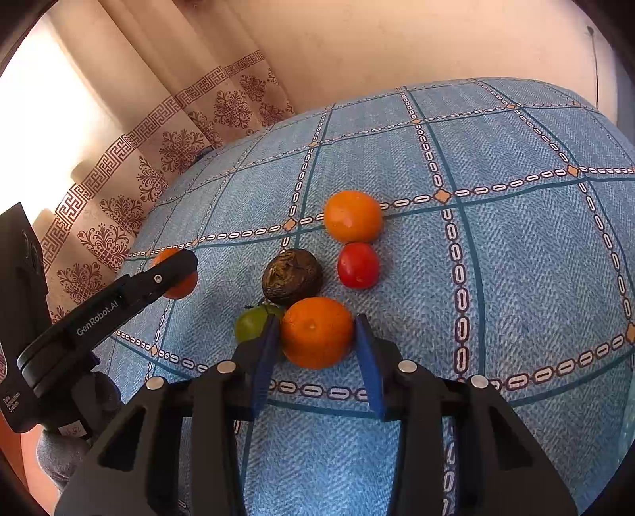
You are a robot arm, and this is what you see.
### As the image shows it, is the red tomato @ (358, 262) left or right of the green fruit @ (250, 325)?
right

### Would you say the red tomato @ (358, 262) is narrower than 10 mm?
no

